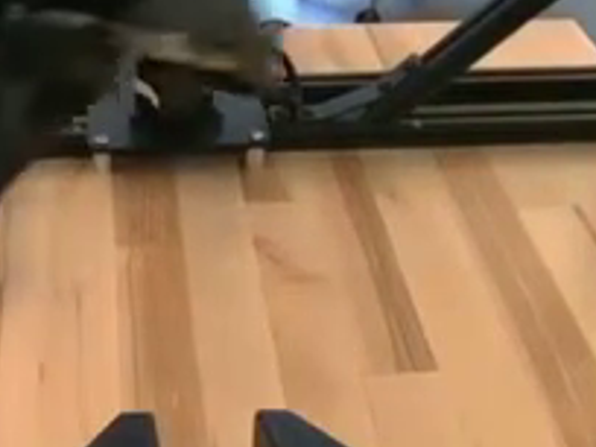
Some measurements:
Question: By what amount is the spot at column 547, row 255 deeper than the spot at column 33, row 357?
Answer: 11.9 cm

Question: Can you tell how far the spot at column 527, row 331 is from the camera?
Answer: 57.0 cm

Question: Give the depth of the spot at column 173, row 287 relative to the camera.
Answer: 56.8 cm

Question: Determine whether the spot at column 147, row 354 or the spot at column 492, row 264 is closer to the camera.
Answer: The spot at column 147, row 354

Question: How far is the spot at column 176, row 419 from where the picture was taken?
Answer: 48.7 cm

Question: How much is the distance from the spot at column 547, row 255 to the spot at column 176, row 419?
Answer: 27.0 cm

